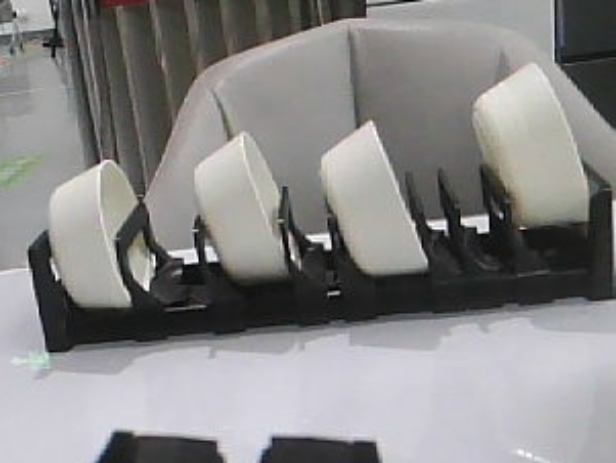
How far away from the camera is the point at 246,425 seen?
57.6cm

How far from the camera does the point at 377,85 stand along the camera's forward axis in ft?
3.524

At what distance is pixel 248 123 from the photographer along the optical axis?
105.4 cm

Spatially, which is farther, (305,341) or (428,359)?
(305,341)

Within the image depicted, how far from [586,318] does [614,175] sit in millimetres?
331

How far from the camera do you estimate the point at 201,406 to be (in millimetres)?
605

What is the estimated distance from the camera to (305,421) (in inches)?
22.56

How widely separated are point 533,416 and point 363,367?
122mm

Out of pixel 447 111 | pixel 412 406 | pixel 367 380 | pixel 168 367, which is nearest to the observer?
pixel 412 406

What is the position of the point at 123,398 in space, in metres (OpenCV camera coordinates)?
(-0.117, 0.106, 0.626)

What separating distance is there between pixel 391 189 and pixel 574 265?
13.7cm

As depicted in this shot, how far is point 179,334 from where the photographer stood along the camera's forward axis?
715 mm

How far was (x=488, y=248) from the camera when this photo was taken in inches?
30.00

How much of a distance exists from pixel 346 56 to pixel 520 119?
42.5cm

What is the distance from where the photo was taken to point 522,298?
697 millimetres

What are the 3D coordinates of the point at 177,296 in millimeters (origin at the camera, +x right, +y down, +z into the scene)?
(-98, 48, 745)

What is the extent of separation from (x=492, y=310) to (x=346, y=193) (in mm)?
128

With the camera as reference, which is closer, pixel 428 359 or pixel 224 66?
pixel 428 359

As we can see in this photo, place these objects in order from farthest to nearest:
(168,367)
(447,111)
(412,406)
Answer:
(447,111) > (168,367) > (412,406)

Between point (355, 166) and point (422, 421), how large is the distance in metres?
0.205

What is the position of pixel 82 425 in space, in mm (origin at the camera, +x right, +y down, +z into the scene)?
(-137, 117, 597)

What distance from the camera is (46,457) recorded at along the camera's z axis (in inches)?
22.10

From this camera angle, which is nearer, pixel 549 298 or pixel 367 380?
pixel 367 380
